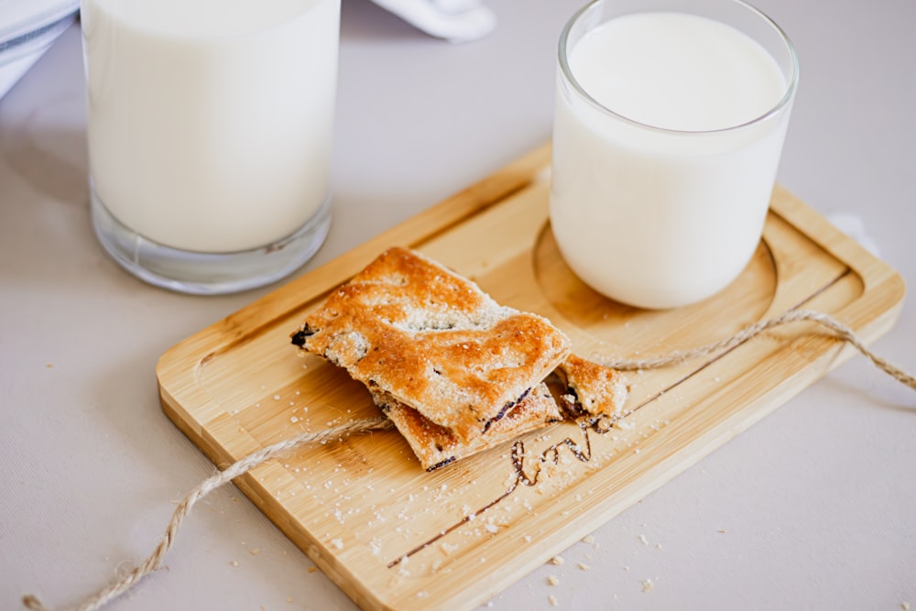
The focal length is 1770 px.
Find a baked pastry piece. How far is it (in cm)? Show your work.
Position in the image: (433, 343)
Edges: (321, 308), (543, 379)
Apparent size = √((543 - 321)² + (379 - 308)²) = 233 px
Actual size ≈ 7.5 cm
Distance from the camera = focal length · actual size / apparent size = 1770 · 7.5 / 233 = 57.0 cm
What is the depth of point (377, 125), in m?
0.699
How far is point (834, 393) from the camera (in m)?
0.610
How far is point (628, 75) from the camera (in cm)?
59.0
